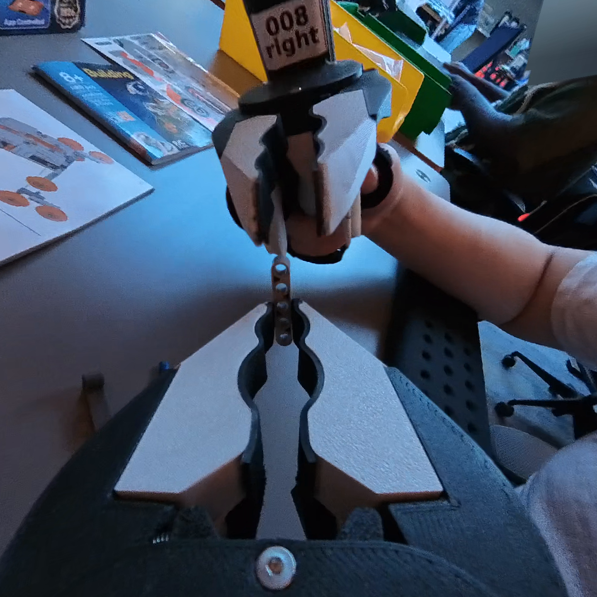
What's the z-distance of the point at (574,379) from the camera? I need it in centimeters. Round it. 199 cm
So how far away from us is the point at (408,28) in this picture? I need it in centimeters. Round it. 147 cm
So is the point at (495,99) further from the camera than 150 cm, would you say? no
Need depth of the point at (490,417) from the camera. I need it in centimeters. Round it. 147 cm
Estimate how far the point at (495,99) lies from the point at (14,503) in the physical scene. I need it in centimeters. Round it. 138 cm
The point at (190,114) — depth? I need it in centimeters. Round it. 37 cm
